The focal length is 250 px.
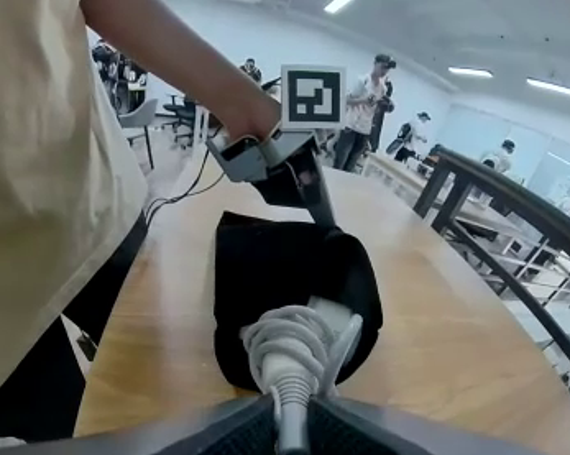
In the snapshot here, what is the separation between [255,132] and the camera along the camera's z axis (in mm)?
278

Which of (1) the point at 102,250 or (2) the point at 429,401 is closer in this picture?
(2) the point at 429,401

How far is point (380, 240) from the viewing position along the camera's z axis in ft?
1.887

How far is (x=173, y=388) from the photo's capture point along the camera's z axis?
0.189 m

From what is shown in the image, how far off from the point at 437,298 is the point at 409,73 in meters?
6.547

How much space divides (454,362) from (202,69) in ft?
1.662

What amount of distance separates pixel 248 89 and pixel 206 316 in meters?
0.263

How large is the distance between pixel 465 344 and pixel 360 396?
248 mm

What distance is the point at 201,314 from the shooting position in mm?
274

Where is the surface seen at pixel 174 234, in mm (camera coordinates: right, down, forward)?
(-185, 7, 404)

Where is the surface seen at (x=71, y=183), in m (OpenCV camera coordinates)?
(-0.248, -0.062, 0.245)

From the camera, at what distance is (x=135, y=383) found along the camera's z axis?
0.599 feet

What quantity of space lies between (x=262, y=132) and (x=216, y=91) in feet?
0.228

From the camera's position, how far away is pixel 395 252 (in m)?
0.544

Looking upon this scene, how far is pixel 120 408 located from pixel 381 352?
0.996 ft

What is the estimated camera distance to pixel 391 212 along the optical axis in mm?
787

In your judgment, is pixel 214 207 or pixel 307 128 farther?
pixel 214 207

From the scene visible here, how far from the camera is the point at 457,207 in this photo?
32.41 inches

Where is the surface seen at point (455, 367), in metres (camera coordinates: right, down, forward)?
(0.255, 0.197, 0.282)

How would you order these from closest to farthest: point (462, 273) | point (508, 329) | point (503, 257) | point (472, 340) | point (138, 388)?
point (138, 388)
point (472, 340)
point (508, 329)
point (462, 273)
point (503, 257)

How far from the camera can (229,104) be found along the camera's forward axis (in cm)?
27.2

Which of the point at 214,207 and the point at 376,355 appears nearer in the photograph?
the point at 376,355

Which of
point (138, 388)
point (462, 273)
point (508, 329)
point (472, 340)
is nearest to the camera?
point (138, 388)
